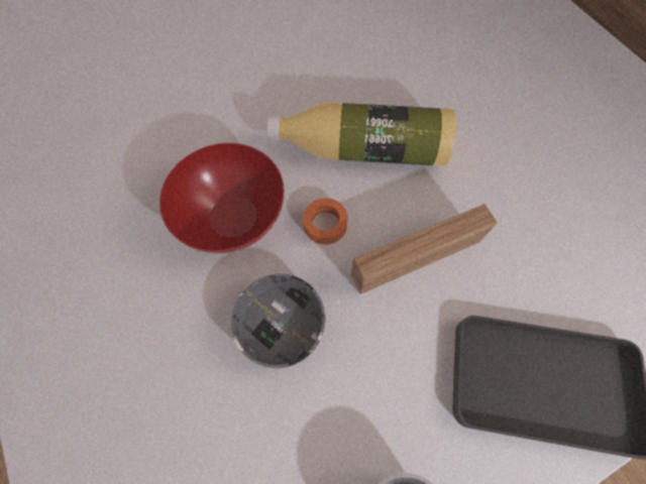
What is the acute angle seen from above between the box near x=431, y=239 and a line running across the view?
about 24 deg
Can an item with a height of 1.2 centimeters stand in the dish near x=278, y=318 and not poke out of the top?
yes
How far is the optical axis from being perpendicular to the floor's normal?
about 67 deg
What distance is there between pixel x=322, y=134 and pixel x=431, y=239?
about 16.8 centimeters
